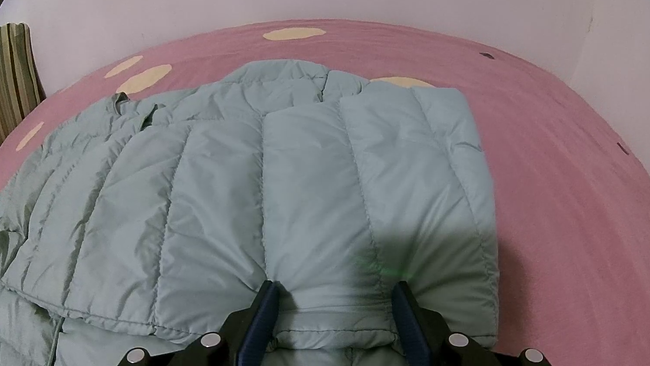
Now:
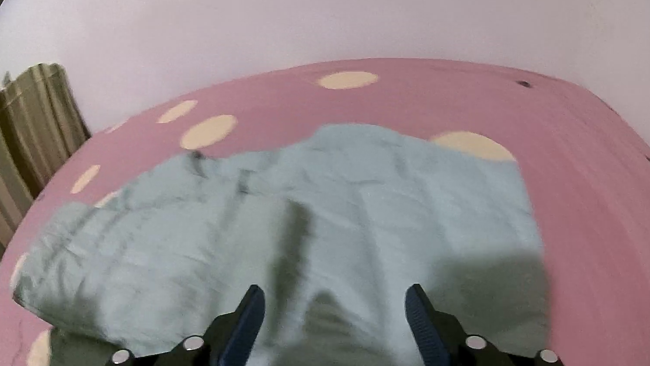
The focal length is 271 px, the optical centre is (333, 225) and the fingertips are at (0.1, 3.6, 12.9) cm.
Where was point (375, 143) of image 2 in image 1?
[296, 75]
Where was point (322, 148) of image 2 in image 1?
[240, 80]
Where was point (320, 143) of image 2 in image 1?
[239, 77]
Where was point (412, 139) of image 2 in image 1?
[341, 73]
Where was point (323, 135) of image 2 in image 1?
[244, 69]
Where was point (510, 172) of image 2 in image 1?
[454, 100]
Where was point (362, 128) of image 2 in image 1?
[286, 62]
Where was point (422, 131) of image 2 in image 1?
[360, 74]
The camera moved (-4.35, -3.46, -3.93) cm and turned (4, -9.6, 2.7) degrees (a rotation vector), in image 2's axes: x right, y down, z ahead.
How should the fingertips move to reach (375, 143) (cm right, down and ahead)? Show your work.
Match in image 1: (296, 75)
Lens distortion: too large to triangulate
Depth by eye ≈ 26.6 cm
Right of the camera ≈ 4.3 cm
Down from the camera ≈ -8.4 cm
From the fingertips = (right, down, depth) - fingertips = (4.3, -8.4, 26.6) - (0.1, 3.6, 12.9) = (4.2, -12.0, 13.7) cm
Between the fingers? no
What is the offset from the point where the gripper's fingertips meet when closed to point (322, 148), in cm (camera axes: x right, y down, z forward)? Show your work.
Match in image 1: (240, 80)
Lens distortion: too large to triangulate
Depth by eye ≈ 27.4 cm
Right of the camera ≈ -1.2 cm
Down from the camera ≈ -8.1 cm
From the fingertips = (right, down, depth) - fingertips = (-1.2, -8.1, 27.4) - (0.1, 3.6, 12.9) = (-1.3, -11.7, 14.5) cm
Between the fingers? no
